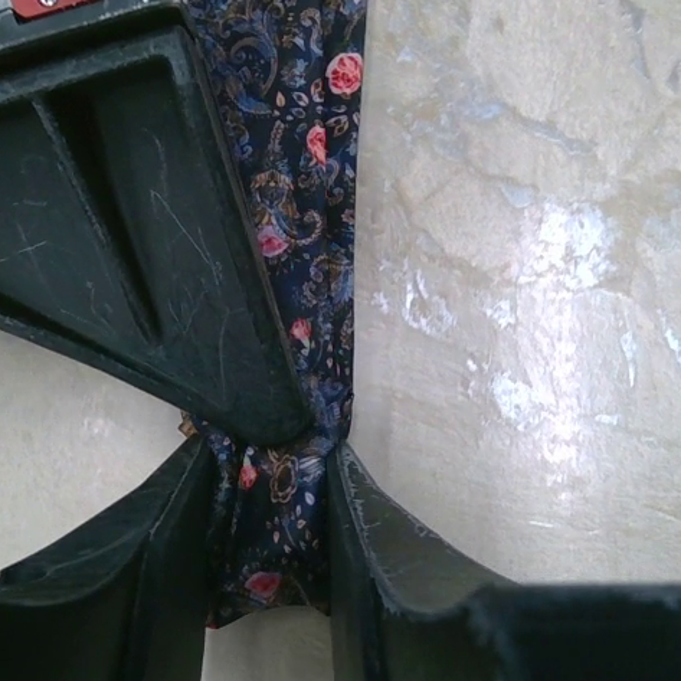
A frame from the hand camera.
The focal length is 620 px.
How far would the fingers have to move in a straight line to touch the fabric seen at 280,43?
~4.1 inches
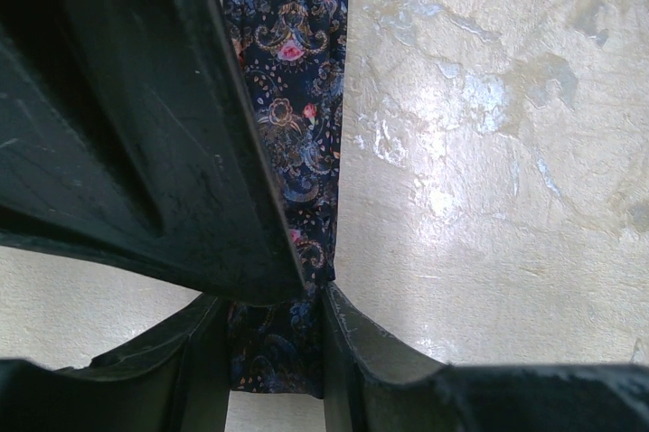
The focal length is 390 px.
How far would the fingers have to move in a straight line to touch the fabric seen at 287,32?
~3.7 inches
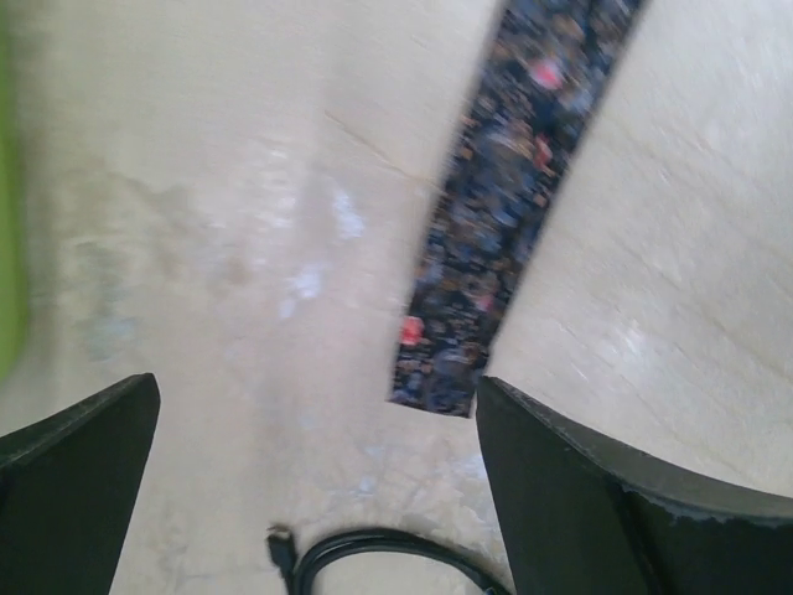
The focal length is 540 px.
How far would the fingers have to move in a straight line to touch the fabric seen at 559,36?
~6.2 inches
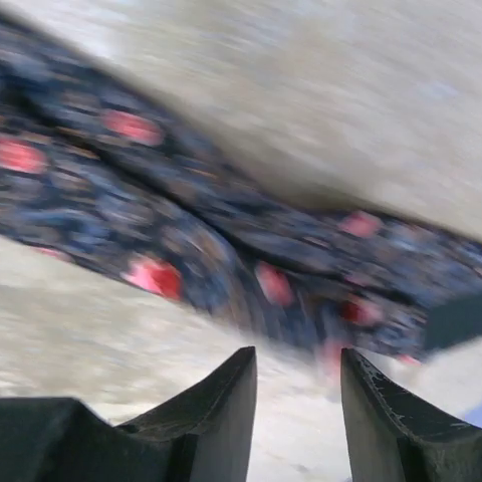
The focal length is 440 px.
How far would the fingers have to move in a straight line to touch the fabric seen at 22,146?
~4.1 inches
